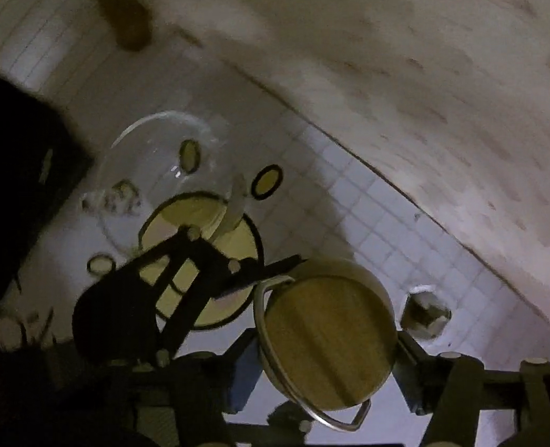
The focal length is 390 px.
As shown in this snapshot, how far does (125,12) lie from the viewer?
31.2cm

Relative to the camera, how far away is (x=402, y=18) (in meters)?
0.113

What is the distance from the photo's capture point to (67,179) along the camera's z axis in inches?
13.15

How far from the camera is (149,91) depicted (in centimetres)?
34.8

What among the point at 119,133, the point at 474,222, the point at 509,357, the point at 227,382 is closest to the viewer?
the point at 227,382

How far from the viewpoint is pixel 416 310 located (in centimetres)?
29.9

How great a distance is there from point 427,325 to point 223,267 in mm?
189

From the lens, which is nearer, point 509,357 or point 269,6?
point 269,6

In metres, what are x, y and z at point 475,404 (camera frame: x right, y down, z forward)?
(0.040, 0.036, 0.065)

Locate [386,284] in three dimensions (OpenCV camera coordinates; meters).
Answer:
(0.090, 0.049, 0.304)

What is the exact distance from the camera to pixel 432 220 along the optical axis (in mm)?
308

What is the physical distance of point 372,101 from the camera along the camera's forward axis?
7.97 inches

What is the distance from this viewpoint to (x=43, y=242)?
34.3 centimetres

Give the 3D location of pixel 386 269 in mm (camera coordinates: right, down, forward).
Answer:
(90, 37, 306)

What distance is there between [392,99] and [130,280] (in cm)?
15.2

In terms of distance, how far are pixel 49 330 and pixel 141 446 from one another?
0.350 metres

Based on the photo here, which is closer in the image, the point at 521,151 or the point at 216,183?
the point at 521,151

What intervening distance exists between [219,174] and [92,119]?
0.497 ft

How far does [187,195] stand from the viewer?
0.330 m

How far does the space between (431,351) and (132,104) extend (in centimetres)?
35.1

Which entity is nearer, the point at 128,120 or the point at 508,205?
the point at 508,205

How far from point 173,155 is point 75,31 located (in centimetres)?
16.7

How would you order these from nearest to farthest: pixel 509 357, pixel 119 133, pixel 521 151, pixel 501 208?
pixel 521 151, pixel 501 208, pixel 509 357, pixel 119 133
